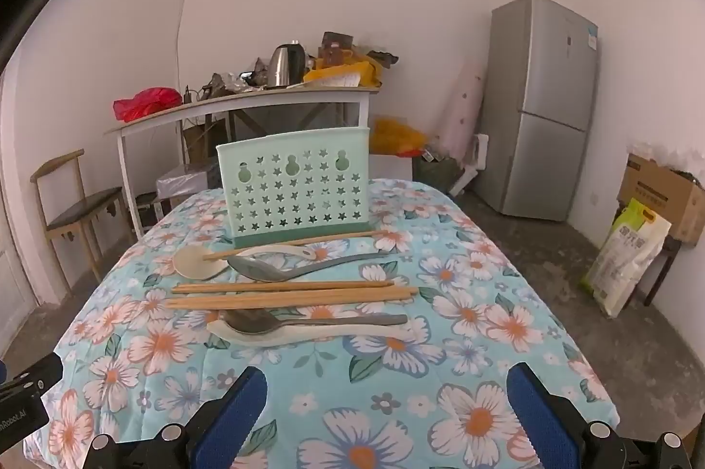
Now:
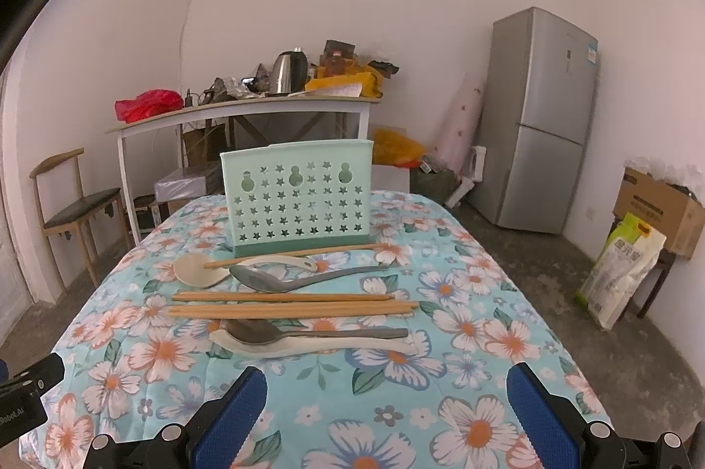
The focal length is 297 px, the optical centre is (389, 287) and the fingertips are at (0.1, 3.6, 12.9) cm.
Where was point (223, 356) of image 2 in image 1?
[220, 346]
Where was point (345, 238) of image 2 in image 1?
[343, 226]
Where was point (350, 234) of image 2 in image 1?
[349, 222]
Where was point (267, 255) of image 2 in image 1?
[265, 245]
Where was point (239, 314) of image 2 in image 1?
[237, 304]
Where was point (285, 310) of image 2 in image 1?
[283, 299]
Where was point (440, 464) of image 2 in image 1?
[439, 453]
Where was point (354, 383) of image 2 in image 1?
[351, 370]
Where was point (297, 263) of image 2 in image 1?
[295, 252]
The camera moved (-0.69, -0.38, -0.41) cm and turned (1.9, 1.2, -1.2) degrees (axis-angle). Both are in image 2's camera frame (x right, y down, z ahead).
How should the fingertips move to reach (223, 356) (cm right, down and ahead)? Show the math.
Match in image 1: (220, 346)
Lens distortion: large, but it mostly cancels out here
Corrected for the turn = (220, 346) rotated by (-1.9, -1.2, 1.2) degrees = (209, 353)
Shift in x = 209 − 223 = -14 px
Pixels from centre = 209 − 389 = -180 px
Depth = (focal length × move right − pixels from centre × move ahead) / shift = (297 × (-0.69) − (-180) × (-0.41)) / (-14) = (-204.93 − 73.8) / (-14) = -278.73 / (-14) = 19.9 cm
Right of the camera ≈ -12.9 cm
Down from the camera ≈ 5.3 cm
Offset = (right, down, depth) − fingertips = (-12.9, 5.3, 19.9) − (0.1, 3.6, 12.9) = (-13.0, 1.7, 7.0) cm
Is that point where the fingertips would close? no
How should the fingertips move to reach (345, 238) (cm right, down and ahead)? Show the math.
Match in image 1: (343, 226)
Lens distortion: small
Corrected for the turn = (343, 226) rotated by (-1.9, -1.2, 1.2) degrees = (338, 235)
Shift in x = 338 − 345 = -7 px, too small to triangulate
Estimated depth ≈ 36.8 cm
Right of the camera ≈ -5.6 cm
Down from the camera ≈ -6.2 cm
Offset = (right, down, depth) − fingertips = (-5.6, -6.2, 36.8) − (0.1, 3.6, 12.9) = (-5.7, -9.8, 23.9) cm
Is that point where the fingertips would close? no
